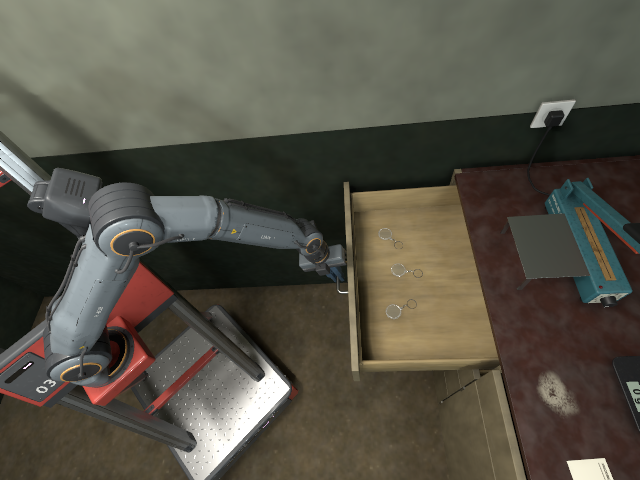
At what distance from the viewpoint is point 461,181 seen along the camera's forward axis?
44.57 inches

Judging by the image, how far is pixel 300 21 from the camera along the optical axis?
2.537 ft

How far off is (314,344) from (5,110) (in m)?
1.486

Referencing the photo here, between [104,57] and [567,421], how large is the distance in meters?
1.336

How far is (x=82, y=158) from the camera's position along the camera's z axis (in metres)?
1.133

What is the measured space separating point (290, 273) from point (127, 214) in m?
1.340

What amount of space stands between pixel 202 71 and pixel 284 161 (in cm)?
35.9

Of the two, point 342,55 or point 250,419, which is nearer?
point 342,55

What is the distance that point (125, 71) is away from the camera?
0.876m

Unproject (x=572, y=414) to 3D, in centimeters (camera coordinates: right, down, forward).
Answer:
(55.5, 38.3, 78.7)

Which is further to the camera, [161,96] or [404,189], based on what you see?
[404,189]

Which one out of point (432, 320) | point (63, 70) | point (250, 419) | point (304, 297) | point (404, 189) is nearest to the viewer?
point (63, 70)

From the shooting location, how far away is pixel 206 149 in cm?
109.9

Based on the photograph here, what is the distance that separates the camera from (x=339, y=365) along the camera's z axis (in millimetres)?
1767

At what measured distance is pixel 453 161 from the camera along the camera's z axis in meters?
1.145

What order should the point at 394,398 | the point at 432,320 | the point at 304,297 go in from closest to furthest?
the point at 432,320 < the point at 394,398 < the point at 304,297

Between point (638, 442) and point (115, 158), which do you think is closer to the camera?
point (638, 442)

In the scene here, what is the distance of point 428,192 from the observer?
1.211 meters

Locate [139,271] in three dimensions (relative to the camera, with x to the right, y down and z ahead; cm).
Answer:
(-48.5, 8.5, 96.2)

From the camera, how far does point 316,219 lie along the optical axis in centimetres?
143.5

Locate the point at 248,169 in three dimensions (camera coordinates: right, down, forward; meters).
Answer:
(-0.235, -0.232, 1.178)

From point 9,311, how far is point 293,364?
5.183 feet

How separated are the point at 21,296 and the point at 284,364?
61.13 inches
